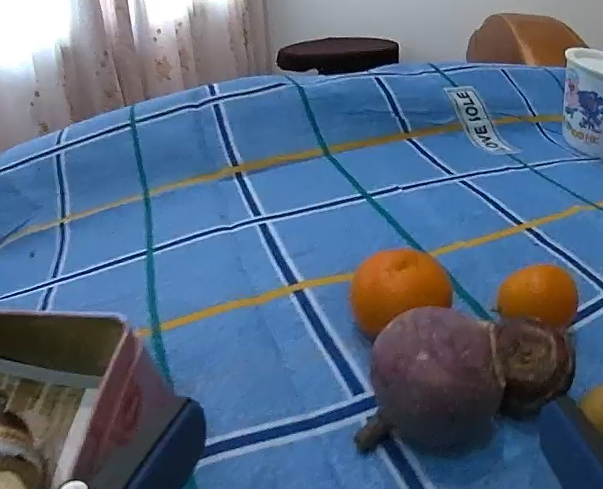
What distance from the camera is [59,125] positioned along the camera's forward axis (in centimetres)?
109.4

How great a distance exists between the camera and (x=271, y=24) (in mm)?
2329

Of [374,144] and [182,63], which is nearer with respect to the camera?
[374,144]

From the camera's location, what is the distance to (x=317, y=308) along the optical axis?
21.1cm

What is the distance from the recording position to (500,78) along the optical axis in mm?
401

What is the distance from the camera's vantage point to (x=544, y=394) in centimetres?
13.4

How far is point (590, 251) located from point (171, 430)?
9.77 inches

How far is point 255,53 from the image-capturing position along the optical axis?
2.22 m

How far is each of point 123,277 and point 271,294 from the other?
103 mm

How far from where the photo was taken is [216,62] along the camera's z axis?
1.93 m

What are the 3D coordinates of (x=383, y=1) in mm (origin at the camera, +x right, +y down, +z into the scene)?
(410, -1392, 2116)

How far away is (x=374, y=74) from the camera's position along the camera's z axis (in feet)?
1.27

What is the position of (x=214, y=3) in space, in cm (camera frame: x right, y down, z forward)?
(-45.8, -116.6, 180.7)

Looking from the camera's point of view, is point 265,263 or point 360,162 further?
point 360,162

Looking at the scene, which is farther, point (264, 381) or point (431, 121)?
point (431, 121)

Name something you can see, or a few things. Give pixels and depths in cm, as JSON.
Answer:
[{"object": "open tin box", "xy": [138, 397], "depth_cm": 14.6}, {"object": "purple round fruit", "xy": [436, 385], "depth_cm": 12.1}]

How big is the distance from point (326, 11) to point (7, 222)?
2.35 meters

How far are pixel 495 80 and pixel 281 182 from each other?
10.29 inches
